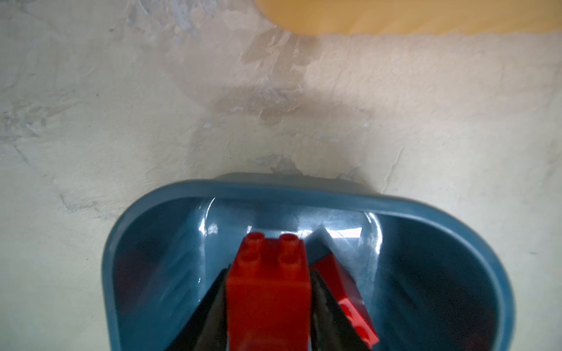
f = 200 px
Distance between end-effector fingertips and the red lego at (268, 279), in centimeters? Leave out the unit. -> 2.2
